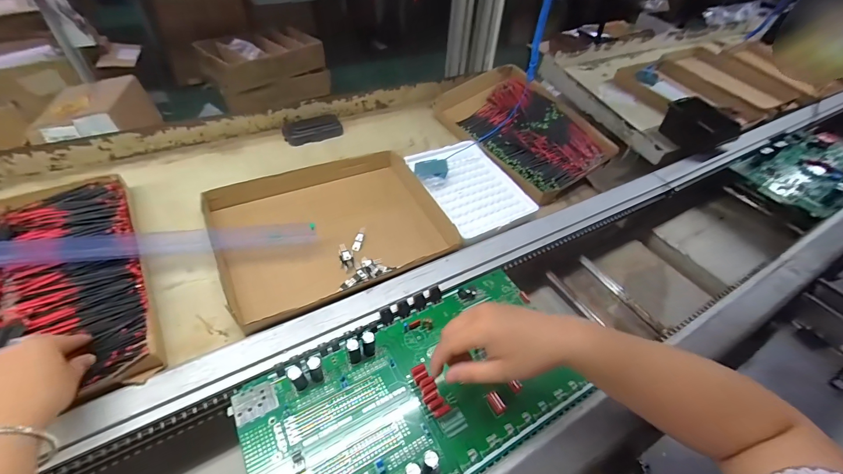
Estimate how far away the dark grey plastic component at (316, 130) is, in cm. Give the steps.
Opposite edges: (283, 136), (341, 123)
Actual size ≈ 11.3 cm
Apparent size = √((341 - 283)² + (136 - 123)²) = 59 px
Focal length ≈ 360 px
Distance = focal length · actual size / apparent size = 360 · 11.3 / 59 = 68.9 cm
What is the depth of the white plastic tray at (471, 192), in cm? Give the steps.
Opposite edges: (404, 157), (538, 209)
Actual size ≈ 24.8 cm
Apparent size = √((538 - 404)² + (209 - 157)²) = 144 px
Distance = focal length · actual size / apparent size = 360 · 24.8 / 144 = 62.0 cm
